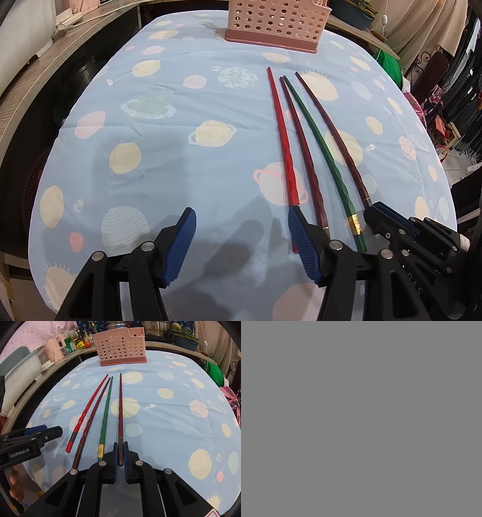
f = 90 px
Tell me the distance from the viewpoint to the dark brown chopstick at 120,411. Roughly is fine.

16 centimeters

If I'm looking through this camera, how far away is the surface at 191,453? Roughly is fine.

10 centimeters

Let me check the distance from the desk at 173,426 to the dark brown chopstick at 120,411. Roughly is fine.

9 centimeters

What's the depth of the surface at 45,429 in this frame? Roughly is fine.

10 centimeters

Work out how far the surface at 191,453 is from the surface at 72,464. Roughly is fine.

18 centimeters

Are the camera and the desk at 173,426 separated by more than 20 centimeters?

nope

need distance the surface at 193,430 to the surface at 52,477
Roughly is fine.

25 centimeters

